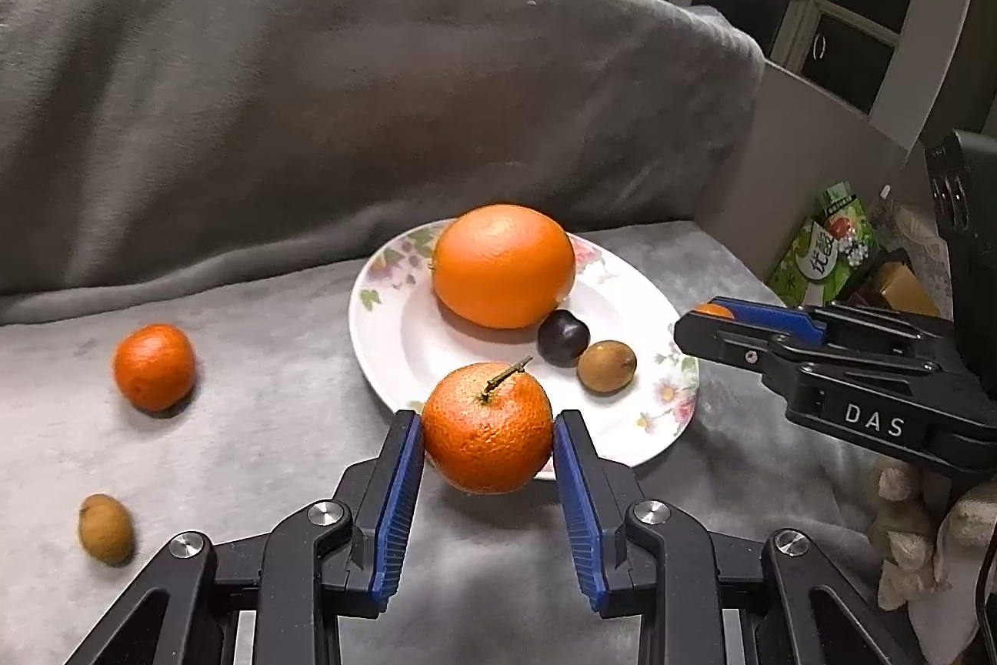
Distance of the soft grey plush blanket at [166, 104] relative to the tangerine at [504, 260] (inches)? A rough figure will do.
About 7 inches.
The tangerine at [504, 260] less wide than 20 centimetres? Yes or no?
Yes.
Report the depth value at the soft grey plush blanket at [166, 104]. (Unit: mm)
About 170 millimetres.
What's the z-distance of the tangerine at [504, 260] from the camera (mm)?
About 223 millimetres.
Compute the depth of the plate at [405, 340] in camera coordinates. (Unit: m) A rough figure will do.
About 0.22 metres.
